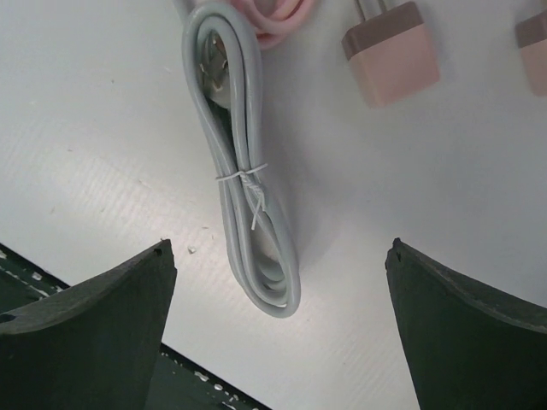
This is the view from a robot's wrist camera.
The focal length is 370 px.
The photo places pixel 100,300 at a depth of 88 mm.
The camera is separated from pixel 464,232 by 239 mm.
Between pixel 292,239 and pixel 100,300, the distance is 143 mm.
